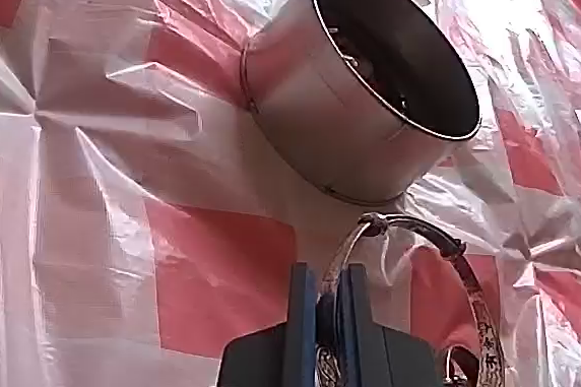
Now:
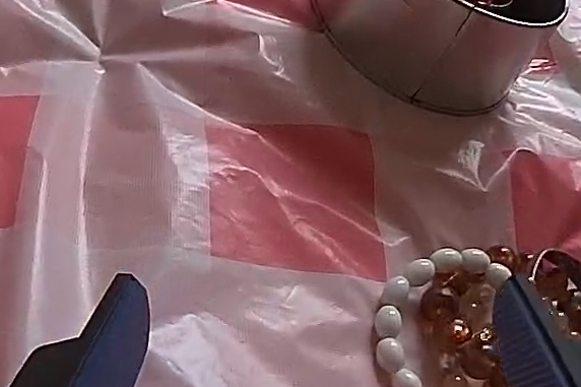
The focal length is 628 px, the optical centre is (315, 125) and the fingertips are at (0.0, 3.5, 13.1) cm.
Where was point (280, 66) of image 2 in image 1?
[215, 148]
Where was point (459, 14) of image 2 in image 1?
[390, 123]
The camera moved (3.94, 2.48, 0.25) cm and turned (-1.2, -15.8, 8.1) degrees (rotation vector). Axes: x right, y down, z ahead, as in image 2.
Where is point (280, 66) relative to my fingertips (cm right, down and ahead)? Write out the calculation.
In image 1: (215, 148)
Lens distortion: small
Corrected for the turn = (215, 148) rotated by (1.2, 15.8, -8.1) degrees = (392, 136)
Parallax in x = 392 - 280 = 112 px
Pixels from centre = 392 - 315 = 77 px
Depth = (focal length · move right - pixels from centre · move ahead) / parallax = (628 · 3.94 - 77 · 0.25) / 112 = (2474.32 - 19.25) / 112 = 2455.07 / 112 = 21.9 cm
Right of the camera = (x - centre x) · depth / focal length = (280 - 315) · 21.9 / 628 = -1.2 cm
Down from the camera = (y - centre y) · depth / focal length = (66 - 125) · 21.9 / 628 = -2.1 cm
From the fingertips = (right, down, depth) - fingertips = (-1.2, -2.1, 21.9) - (0.0, 3.5, 13.1) = (-1.2, -5.6, 8.8) cm
Would the fingertips close on that exact spot? no
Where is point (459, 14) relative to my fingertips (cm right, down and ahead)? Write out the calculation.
In image 1: (390, 123)
Lens distortion: small
Corrected for the turn = (390, 123) rotated by (1.2, 15.8, -8.1) degrees = (574, 85)
Parallax in x = 574 - 459 = 115 px
Pixels from centre = 574 - 315 = 259 px
Depth = (focal length · move right - pixels from centre · move ahead) / parallax = (628 · 3.94 - 259 · 0.25) / 115 = (2474.32 - 64.75) / 115 = 2409.57 / 115 = 21.0 cm
Right of the camera ≈ 5.0 cm
Down from the camera ≈ -3.8 cm
From the fingertips = (right, down, depth) - fingertips = (5.0, -3.8, 21.0) - (0.0, 3.5, 13.1) = (5.0, -7.3, 7.9) cm
Would the fingertips close on that exact spot? no
